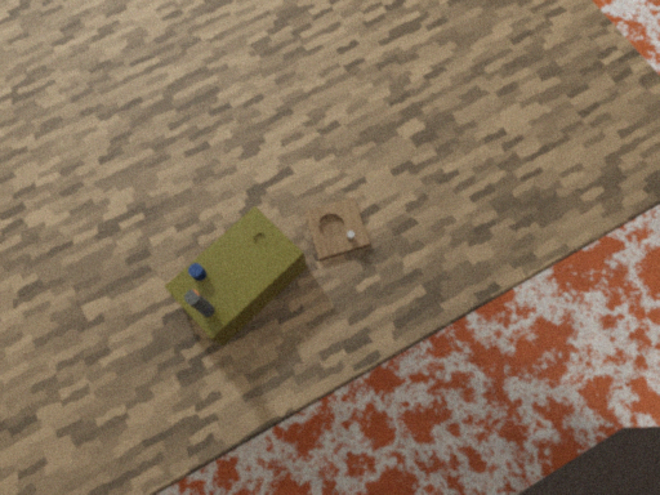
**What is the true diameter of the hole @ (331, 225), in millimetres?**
31

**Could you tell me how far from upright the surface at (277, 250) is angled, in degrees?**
90

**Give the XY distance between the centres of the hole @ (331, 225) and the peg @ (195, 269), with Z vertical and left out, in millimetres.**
155

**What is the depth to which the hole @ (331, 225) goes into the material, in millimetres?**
8

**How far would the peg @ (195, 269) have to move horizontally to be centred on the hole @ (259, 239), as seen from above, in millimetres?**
74

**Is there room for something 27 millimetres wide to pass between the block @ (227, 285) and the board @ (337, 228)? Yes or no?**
No

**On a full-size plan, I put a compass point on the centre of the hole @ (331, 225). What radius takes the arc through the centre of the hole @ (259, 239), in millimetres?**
82

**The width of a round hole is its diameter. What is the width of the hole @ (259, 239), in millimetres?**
14

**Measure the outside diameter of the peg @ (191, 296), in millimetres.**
14

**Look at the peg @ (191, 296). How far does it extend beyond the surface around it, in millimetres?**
62

